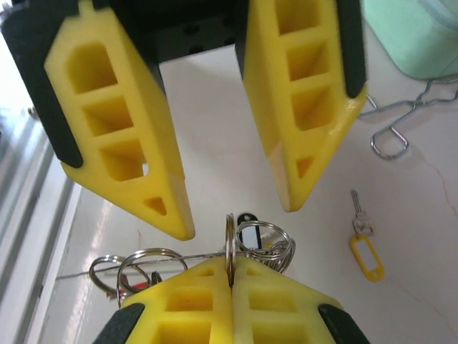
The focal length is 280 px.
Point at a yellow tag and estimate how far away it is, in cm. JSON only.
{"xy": [363, 250], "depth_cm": 29.1}
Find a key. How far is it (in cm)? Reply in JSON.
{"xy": [363, 225], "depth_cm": 30.4}
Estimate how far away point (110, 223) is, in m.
0.277
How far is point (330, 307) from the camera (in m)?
0.062
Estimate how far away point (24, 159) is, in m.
0.292
